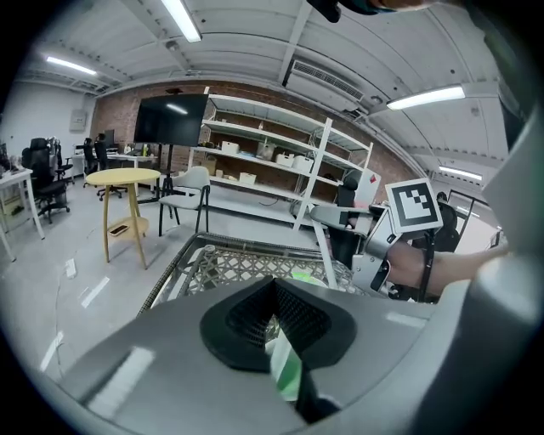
Query: With point [316, 226] as zero, what's the depth of point [277, 179]? Reply in plain English.
Result: Looks like 7.7 feet.
Query: How far off is point [274, 243] from whoever took this picture? Reply in plain English.
Result: Estimated at 5.7 feet.
Query: How far is point [213, 211] from point [316, 226]? Reply in plain English.
Result: About 7.2 feet apart.
Query: Which object lies further away from the lens, point [209, 279] or point [368, 194]? Reply in plain English.
Result: Point [368, 194], it's more distant.
Query: What is the direct line distance between point [274, 243] and point [368, 194]? Reply in plain English.
Result: Around 7.0 feet, point to point.
Query: How far from point [277, 179] is point [209, 279]? Reply in plain English.
Result: They're about 8.2 feet apart.
Query: Estimate how far from the lens point [212, 149] is. Reply in plain English.
Result: Depth: 5.7 feet.
